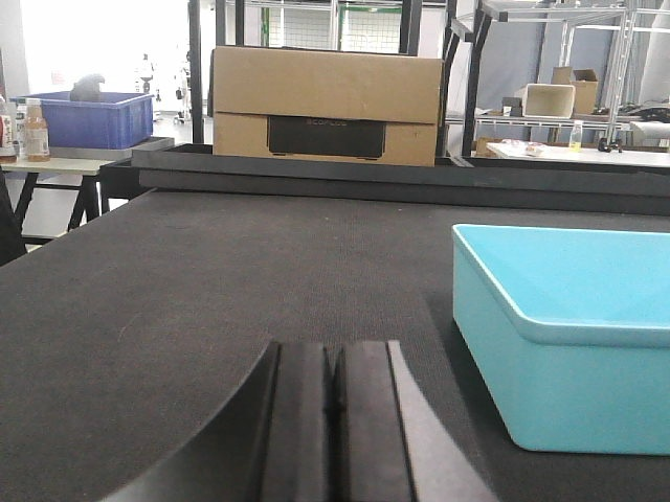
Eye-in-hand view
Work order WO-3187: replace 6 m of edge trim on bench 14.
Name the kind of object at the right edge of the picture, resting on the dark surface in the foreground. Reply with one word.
Bin
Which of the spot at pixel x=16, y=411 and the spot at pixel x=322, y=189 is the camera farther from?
The spot at pixel x=322, y=189.
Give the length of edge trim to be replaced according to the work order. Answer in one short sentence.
The work order calls for 6 m of edge trim to be replaced.
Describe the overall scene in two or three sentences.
A dark, flat work surface fills most of the view, with an open plastic container on its right side and dark gripper fingers reaching in from the bottom. Behind the raised far edge are a large cardboard box, a plastic crate and some bottles. The background looks like a workshop or lab with shelving and assorted items.
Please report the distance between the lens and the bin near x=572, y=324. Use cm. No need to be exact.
Roughly 32 centimetres.
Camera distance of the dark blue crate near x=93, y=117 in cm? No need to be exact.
Roughly 178 centimetres.
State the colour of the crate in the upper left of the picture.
Dark blue
